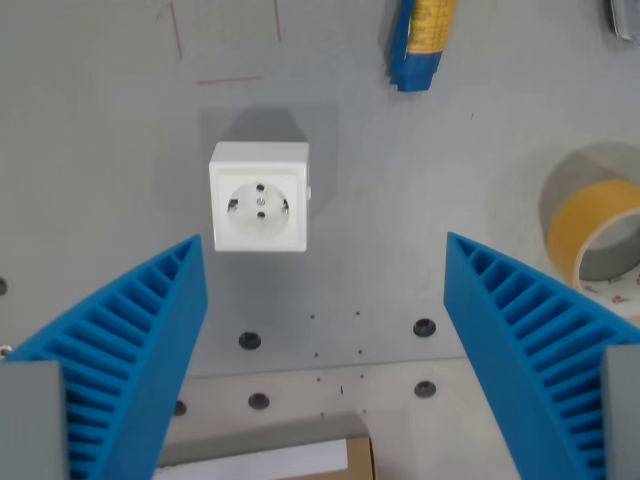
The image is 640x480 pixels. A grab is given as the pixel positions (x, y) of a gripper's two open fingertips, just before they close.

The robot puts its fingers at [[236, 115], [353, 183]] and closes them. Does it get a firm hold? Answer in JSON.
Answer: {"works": false, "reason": "slips"}

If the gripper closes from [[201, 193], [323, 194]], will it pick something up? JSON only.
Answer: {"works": true}

